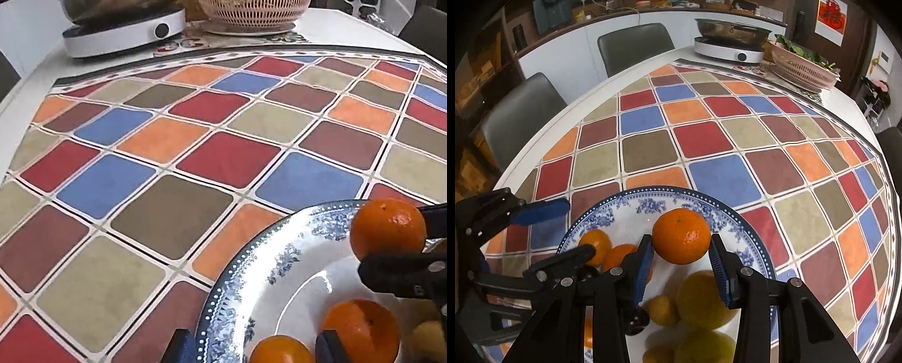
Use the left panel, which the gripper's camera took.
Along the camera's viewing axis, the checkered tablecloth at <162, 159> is 28 cm out.
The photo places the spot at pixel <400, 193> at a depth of 24 cm.
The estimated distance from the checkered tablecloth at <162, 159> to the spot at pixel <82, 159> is 8 cm.
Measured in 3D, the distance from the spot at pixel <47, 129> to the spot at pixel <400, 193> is 38 cm.
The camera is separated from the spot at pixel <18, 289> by 19 cm.
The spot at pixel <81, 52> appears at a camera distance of 54 cm.
